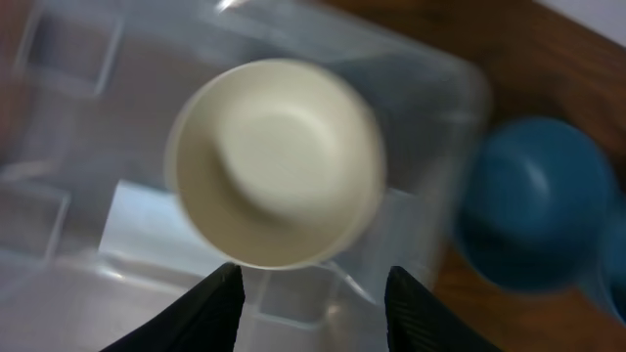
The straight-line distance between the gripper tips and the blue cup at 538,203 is 36.7 cm.
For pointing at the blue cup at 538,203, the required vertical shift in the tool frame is down.
